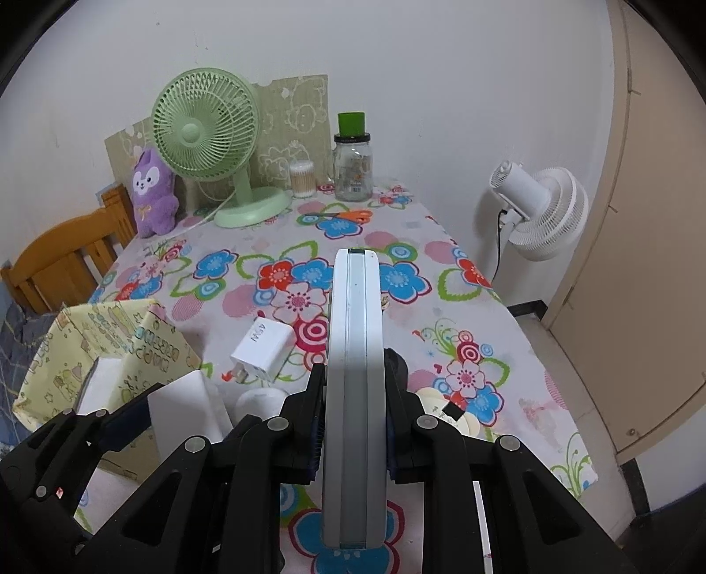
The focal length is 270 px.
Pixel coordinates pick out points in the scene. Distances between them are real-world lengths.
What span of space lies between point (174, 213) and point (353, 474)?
2.142 feet

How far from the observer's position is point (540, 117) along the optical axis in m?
0.53

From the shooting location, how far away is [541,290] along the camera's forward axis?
1.09m

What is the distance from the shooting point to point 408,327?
0.956 ft

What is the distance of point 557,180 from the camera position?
1.660ft

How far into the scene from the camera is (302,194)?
0.57m

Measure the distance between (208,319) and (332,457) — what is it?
295 millimetres

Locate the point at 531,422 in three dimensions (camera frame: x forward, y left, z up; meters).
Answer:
(0.197, -0.170, -0.114)

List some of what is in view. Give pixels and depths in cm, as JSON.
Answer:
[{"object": "charger", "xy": [264, 349], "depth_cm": 24.6}, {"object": "remote", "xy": [353, 375], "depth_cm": 9.1}]

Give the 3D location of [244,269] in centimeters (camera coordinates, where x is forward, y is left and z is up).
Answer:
(38.5, 16.0, 5.0)

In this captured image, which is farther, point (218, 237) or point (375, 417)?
point (218, 237)

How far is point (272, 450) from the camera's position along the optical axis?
6.8 centimetres

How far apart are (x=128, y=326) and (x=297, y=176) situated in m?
0.46

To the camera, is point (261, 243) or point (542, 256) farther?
point (542, 256)

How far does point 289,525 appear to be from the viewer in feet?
0.50

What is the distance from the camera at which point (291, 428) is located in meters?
0.08

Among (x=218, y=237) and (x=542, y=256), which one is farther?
(x=542, y=256)

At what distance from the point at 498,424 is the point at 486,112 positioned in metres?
0.74
